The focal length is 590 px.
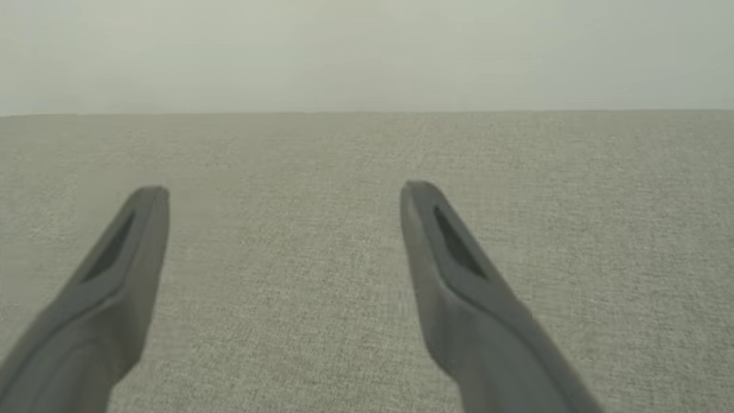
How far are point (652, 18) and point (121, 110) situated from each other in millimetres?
586

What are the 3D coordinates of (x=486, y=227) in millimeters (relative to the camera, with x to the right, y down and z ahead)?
(58, 10, 286)

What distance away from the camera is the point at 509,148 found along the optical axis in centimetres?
35.9

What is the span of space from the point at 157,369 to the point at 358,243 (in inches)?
4.31

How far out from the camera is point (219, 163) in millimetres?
377

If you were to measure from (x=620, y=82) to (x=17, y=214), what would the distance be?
0.505m

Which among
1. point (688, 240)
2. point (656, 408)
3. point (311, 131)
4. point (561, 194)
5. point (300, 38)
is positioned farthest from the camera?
point (300, 38)

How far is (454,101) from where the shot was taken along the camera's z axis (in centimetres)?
58.7

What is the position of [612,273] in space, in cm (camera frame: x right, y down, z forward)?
(10.2, 2.8, 25.2)

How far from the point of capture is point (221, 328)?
0.244 meters

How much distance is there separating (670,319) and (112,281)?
0.695 ft

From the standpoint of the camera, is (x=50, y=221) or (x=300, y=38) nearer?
(x=50, y=221)

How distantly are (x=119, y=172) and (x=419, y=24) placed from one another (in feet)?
1.053

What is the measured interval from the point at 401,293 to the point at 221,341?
0.259 feet

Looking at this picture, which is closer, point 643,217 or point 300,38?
point 643,217

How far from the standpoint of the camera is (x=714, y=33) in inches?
19.76

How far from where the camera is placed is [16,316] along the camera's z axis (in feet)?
0.867

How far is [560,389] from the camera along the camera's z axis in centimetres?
7.0

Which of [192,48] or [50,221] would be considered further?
[192,48]

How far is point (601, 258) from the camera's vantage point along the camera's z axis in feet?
0.857

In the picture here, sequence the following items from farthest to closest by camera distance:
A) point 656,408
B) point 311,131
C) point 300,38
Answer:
point 300,38
point 311,131
point 656,408

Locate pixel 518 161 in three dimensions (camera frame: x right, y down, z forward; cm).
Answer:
(8.8, -2.6, 34.3)

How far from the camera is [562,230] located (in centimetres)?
28.0
